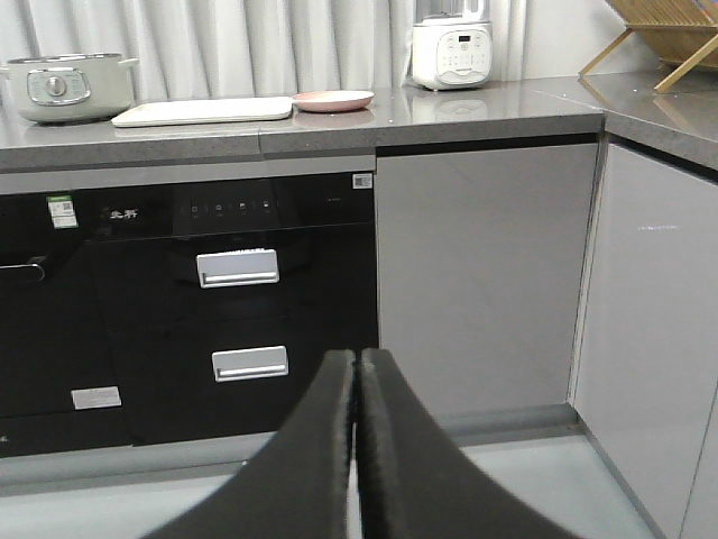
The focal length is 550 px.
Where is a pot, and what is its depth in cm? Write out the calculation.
Location: (71, 87)
Endpoints: (68, 55), (73, 120)
Span in the image = sqrt((73 - 68)**2 + (120 - 55)**2) = 65 px
Physical span ~ 13.4 cm
Distance from the camera = focal length * physical span / span in the image = 550 * 13.4 / 65 = 113.4 cm
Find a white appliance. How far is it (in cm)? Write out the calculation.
Location: (452, 42)
Endpoints: (413, 44), (491, 44)
Span in the image = 491 - 413 = 78 px
Physical span ~ 19.7 cm
Distance from the camera = focal length * physical span / span in the image = 550 * 19.7 / 78 = 138.9 cm
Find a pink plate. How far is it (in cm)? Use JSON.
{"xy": [307, 98], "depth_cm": 135.8}
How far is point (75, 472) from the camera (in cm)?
133.9
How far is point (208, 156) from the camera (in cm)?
106.7
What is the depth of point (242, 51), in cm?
159.2
